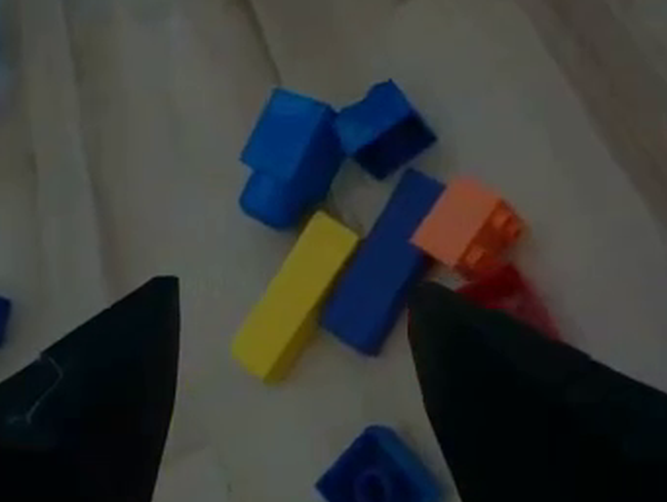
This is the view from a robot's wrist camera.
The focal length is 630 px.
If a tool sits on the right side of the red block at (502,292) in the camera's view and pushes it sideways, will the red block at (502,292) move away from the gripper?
no
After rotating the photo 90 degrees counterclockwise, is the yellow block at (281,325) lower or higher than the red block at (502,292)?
lower
